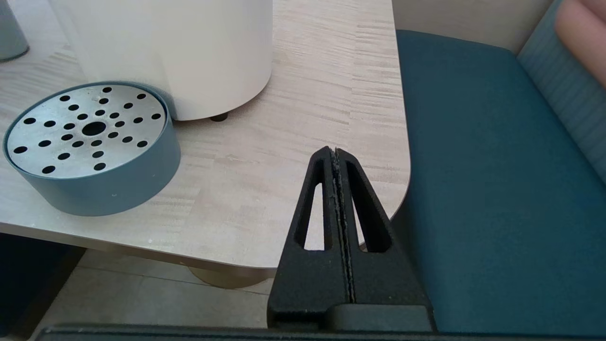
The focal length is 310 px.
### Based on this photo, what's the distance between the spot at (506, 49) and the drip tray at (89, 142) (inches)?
about 46.1 inches

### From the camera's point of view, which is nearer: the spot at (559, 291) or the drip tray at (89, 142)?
the drip tray at (89, 142)

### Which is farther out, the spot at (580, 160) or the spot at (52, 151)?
the spot at (580, 160)

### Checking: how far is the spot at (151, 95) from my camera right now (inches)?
about 11.0 inches

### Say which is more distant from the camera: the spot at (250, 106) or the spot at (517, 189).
the spot at (517, 189)

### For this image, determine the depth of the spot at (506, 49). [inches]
about 38.5 inches

